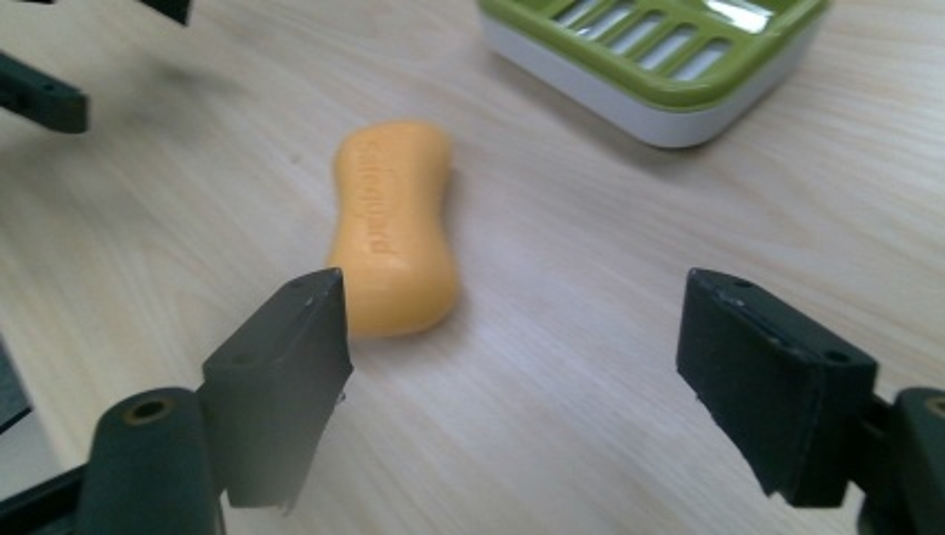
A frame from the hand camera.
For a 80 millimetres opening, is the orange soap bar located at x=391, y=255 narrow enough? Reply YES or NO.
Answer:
YES.
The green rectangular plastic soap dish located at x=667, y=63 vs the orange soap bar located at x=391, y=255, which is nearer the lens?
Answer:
Of the green rectangular plastic soap dish located at x=667, y=63 and the orange soap bar located at x=391, y=255, the camera is closer to the orange soap bar.
